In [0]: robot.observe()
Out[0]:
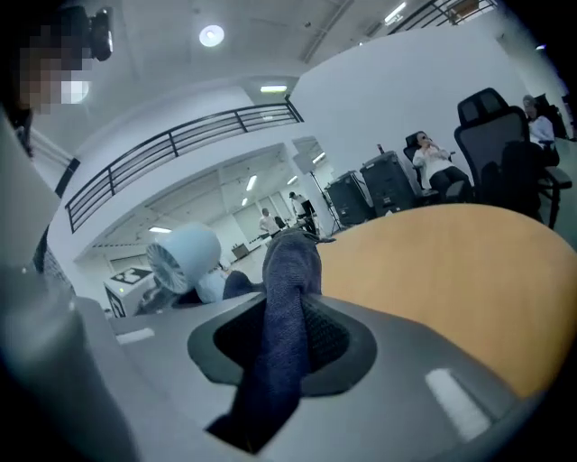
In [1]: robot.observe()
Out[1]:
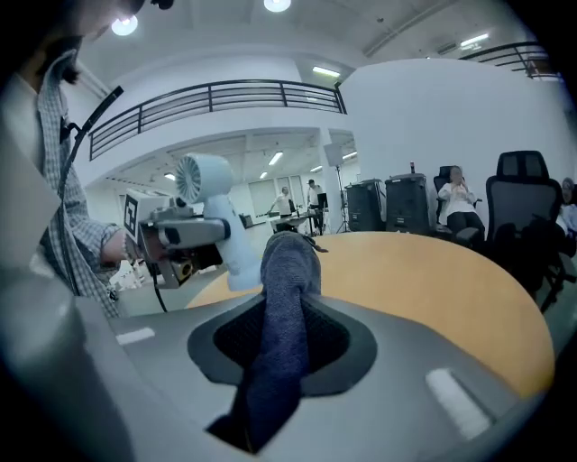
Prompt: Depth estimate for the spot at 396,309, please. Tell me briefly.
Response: 0.21 m or so.

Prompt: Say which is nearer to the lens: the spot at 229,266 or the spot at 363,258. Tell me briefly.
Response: Going with the spot at 229,266.

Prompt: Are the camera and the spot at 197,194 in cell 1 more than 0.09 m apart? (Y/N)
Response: Y.

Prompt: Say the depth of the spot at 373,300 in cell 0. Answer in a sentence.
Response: It's roughly 0.25 m from the lens.

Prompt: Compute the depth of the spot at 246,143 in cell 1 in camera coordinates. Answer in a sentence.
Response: I'd estimate 2.82 m.

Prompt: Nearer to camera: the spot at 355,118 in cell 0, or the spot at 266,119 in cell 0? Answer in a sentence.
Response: It looks like the spot at 355,118 in cell 0 is nearer.

